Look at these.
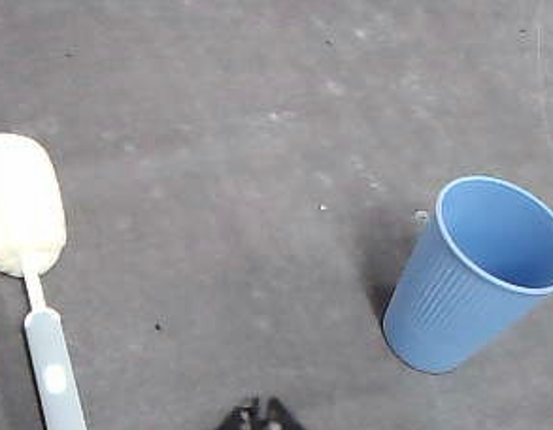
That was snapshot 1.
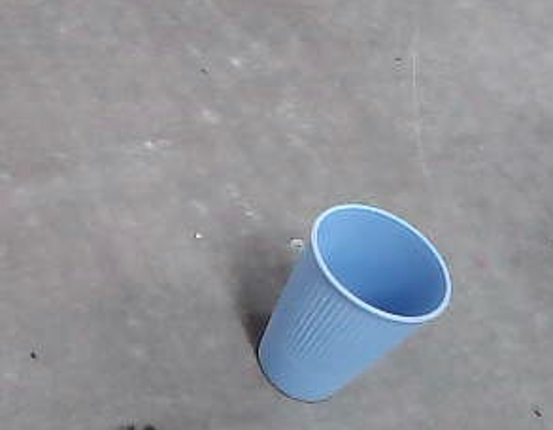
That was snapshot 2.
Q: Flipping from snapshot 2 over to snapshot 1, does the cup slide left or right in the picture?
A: right
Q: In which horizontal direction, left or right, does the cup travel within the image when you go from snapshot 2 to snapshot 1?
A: right
